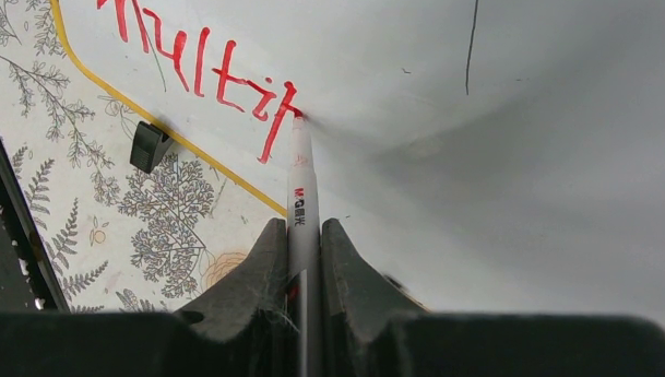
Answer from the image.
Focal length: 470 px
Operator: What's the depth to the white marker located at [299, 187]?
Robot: 5.9 in
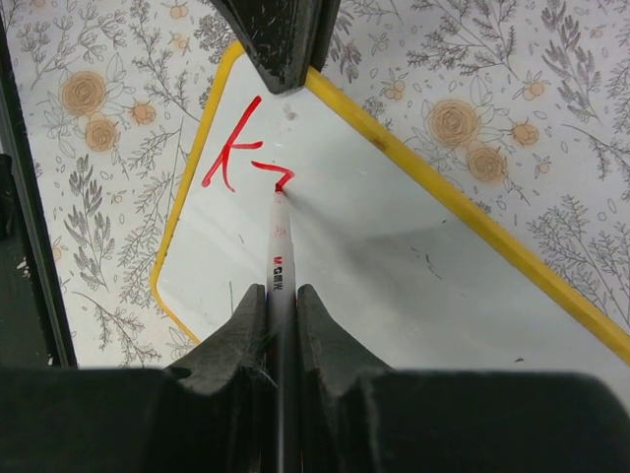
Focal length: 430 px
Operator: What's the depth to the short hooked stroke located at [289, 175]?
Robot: 7.1 in
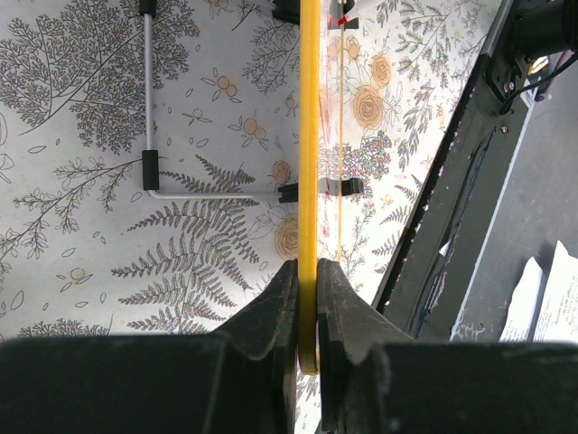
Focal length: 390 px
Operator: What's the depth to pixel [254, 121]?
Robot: 12.1 in
